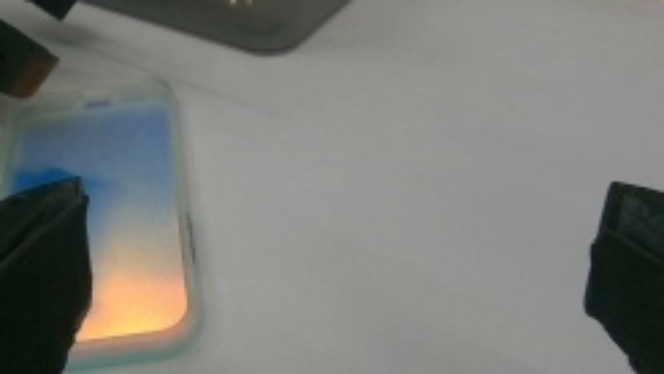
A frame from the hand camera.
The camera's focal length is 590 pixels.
The extra depth of the point at (459, 6) over the point at (237, 250) is 0.159 m.
The point at (9, 4) sits deeper in the scene than the point at (659, 163), by 0.083 m.
Measured point to point, the point at (185, 50) and the point at (9, 4) are 0.130 m apart.
As the crow flies, the point at (434, 234) to the point at (462, 74) is 0.118 m.
The point at (659, 163) and the point at (459, 6) sit about 0.160 m from each other.
The camera's distance to the point at (462, 74) comes out to 0.309 m.
The estimated depth of the point at (185, 50) from the camera is 0.313 m.
